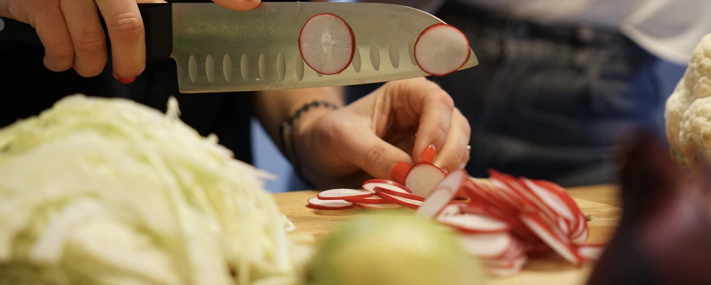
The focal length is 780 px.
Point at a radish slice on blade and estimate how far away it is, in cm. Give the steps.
Pixel: (326, 43)
Edge pixels: (317, 15), (336, 73)
Span in the image = √((336 - 317)² + (73 - 15)²) = 61 px
Real span ≈ 3.0 cm
Distance from the camera = focal length · real span / span in the image = 780 · 3.0 / 61 = 38.4 cm
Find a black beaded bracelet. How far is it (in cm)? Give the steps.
Pixel: (290, 138)
Edge pixels: (294, 171), (306, 104)
Span in the image = √((306 - 294)² + (171 - 104)²) = 68 px
Real span ≈ 4.2 cm
Distance from the camera = focal length · real span / span in the image = 780 · 4.2 / 68 = 48.2 cm
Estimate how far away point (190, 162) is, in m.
0.241
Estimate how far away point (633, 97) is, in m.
0.545
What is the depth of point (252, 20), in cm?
37.6
